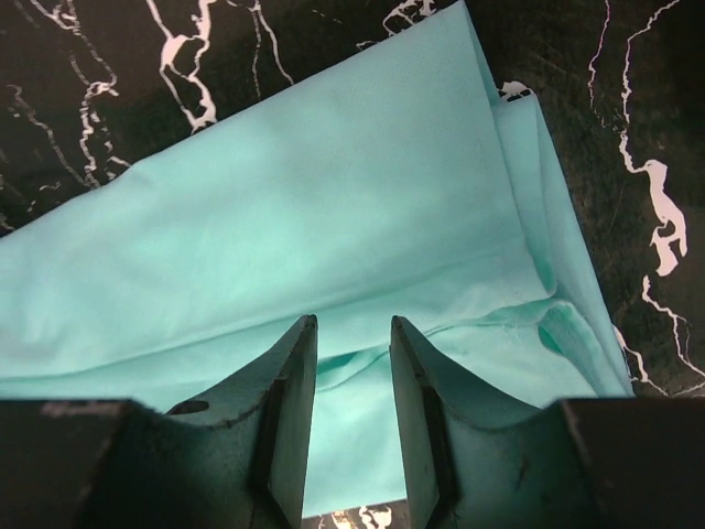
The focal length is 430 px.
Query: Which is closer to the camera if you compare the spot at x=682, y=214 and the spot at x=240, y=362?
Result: The spot at x=682, y=214.
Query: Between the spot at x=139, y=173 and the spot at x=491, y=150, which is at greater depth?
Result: The spot at x=139, y=173.
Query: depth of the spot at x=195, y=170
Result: 0.208 meters.
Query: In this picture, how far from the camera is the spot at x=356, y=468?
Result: 0.260 meters.
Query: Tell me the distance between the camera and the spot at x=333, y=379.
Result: 0.237 meters.
